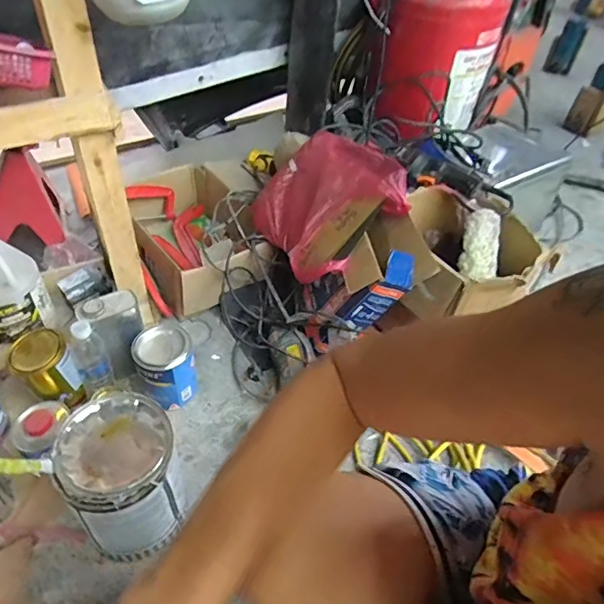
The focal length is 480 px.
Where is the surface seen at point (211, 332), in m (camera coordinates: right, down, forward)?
(-0.203, 0.067, 1.055)

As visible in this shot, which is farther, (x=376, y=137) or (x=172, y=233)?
(x=172, y=233)

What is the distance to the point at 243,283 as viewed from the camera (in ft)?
3.447

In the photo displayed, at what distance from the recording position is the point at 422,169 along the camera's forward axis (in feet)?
3.388

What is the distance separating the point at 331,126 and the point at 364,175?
220 mm

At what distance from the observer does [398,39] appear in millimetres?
1165

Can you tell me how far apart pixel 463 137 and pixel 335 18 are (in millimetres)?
431

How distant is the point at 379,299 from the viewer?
2.883ft

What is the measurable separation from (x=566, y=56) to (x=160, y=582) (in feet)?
8.336

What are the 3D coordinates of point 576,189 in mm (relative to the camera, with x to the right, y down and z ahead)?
(798, -332, 1479)

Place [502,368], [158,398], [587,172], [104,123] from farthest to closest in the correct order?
[587,172] > [158,398] > [104,123] > [502,368]

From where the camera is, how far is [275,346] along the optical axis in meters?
0.959

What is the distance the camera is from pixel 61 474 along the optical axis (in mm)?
596

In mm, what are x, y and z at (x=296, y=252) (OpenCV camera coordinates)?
(-13, -98, 955)

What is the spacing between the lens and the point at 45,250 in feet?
3.676

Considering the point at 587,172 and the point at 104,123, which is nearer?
the point at 104,123

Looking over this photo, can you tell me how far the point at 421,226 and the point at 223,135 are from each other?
739mm

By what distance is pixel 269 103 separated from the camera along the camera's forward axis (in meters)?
1.521

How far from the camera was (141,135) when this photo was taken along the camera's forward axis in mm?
1694

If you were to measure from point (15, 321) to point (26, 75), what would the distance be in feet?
1.557

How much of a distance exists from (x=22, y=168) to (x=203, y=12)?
21.56 inches

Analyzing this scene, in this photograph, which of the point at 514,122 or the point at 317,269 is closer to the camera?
the point at 317,269

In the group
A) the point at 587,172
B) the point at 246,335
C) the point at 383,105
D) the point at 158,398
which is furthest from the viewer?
the point at 587,172
